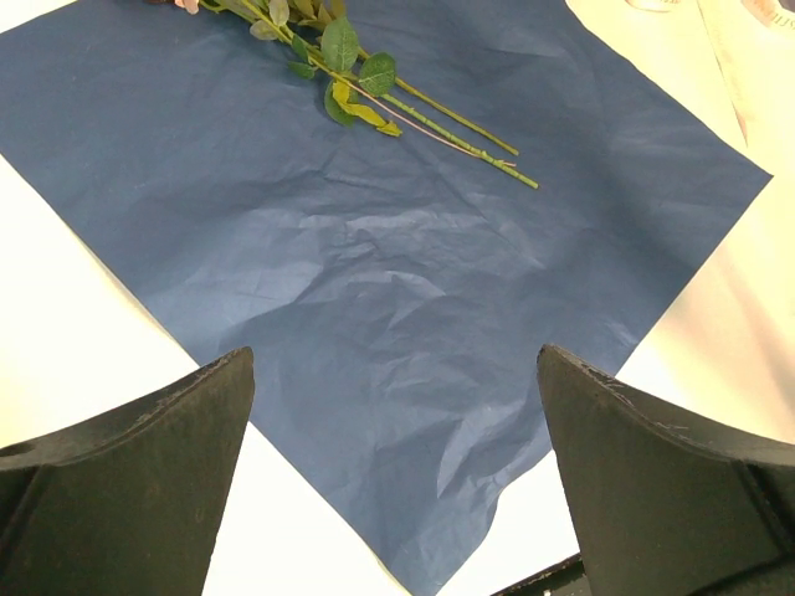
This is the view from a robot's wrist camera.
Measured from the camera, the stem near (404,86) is 45.9 cm away.
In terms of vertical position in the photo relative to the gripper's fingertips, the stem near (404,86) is further up.
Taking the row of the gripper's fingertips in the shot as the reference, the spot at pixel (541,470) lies below it.
